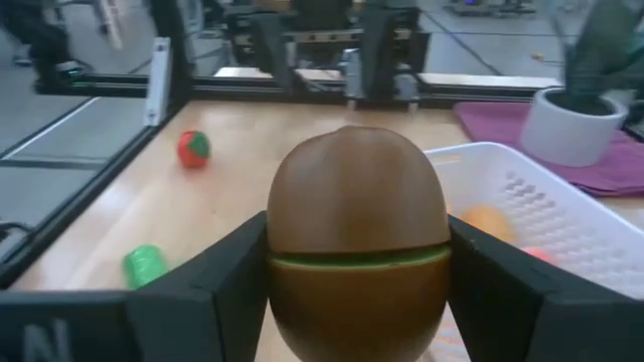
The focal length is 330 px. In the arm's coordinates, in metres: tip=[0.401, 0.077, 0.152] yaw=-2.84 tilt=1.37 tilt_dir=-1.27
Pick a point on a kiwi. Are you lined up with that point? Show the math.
Kiwi: at (358, 241)
Going straight down, the gripper lands at: (352, 234)
Offset right in the picture ≈ -0.002 m
Offset up in the picture ≈ -0.026 m
Picture right, in the arm's axes = (cos(yaw), sin(yaw)) = (cos(-2.84), sin(-2.84)) = (-0.955, -0.297)
Picture up, in the arm's axes = (-sin(yaw), cos(yaw)) = (0.297, -0.955)
Move = offset right × picture right + offset up × picture up = -0.002 × (-0.955, -0.297) + (-0.026) × (0.297, -0.955) = (-0.006, 0.025) m
New position = tip + move = (0.401, 0.077) + (-0.006, 0.025) = (0.395, 0.102) m
Length of the move = √((-0.006)² + 0.025²) = 0.026 m
Lined up (within 0.02 m)? 0.026 ≥ 0.02, so no
